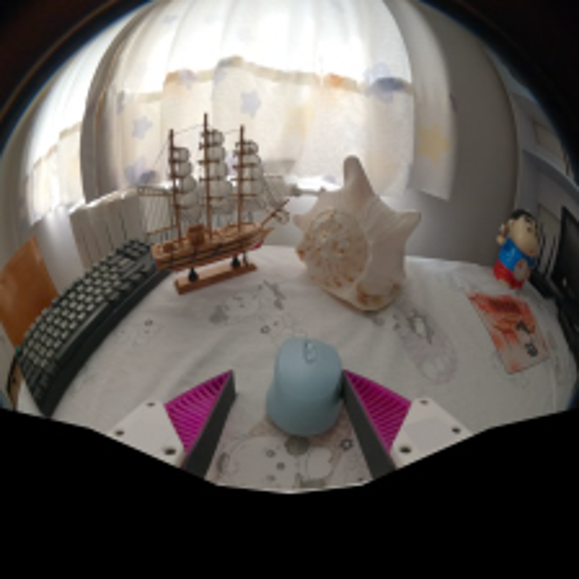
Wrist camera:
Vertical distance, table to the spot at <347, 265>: 4.7 centimetres
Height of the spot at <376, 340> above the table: 0.0 centimetres
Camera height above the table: 19.0 centimetres
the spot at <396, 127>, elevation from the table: 27.8 centimetres
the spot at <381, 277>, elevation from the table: 4.4 centimetres
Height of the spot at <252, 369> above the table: 0.0 centimetres
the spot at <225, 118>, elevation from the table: 26.4 centimetres
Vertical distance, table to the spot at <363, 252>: 7.0 centimetres
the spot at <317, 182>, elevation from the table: 10.1 centimetres
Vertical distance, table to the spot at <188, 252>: 6.4 centimetres
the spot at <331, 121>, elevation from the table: 26.4 centimetres
